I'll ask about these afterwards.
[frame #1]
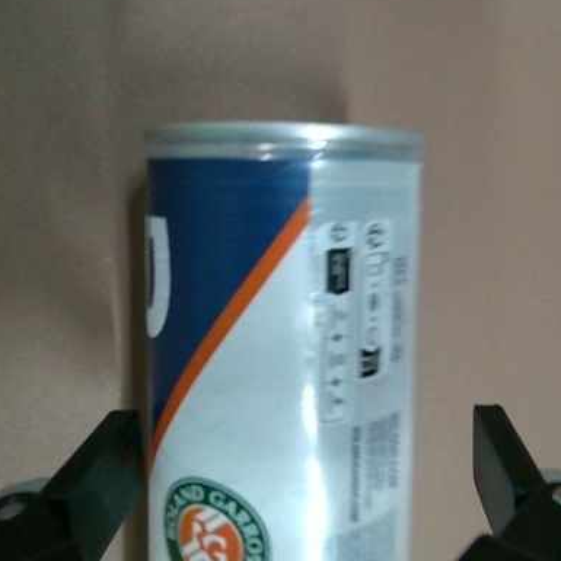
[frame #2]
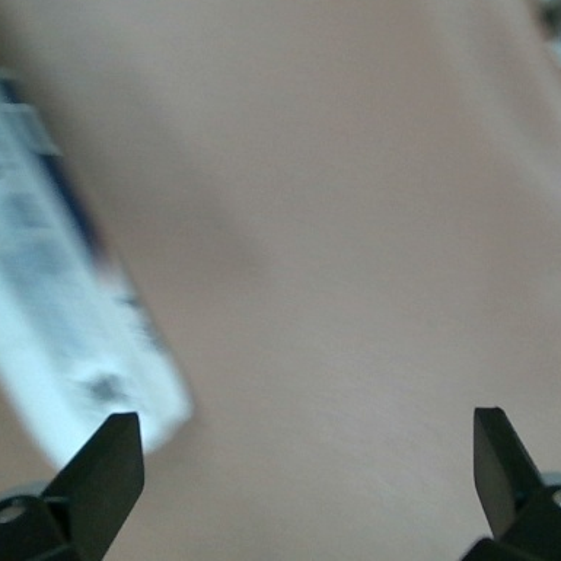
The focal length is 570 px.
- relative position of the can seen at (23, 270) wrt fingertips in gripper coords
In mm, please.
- Left: 150 millimeters / up: 17 millimeters / forward: 123 millimeters
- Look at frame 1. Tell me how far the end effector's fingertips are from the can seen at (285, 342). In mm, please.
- 49 millimeters
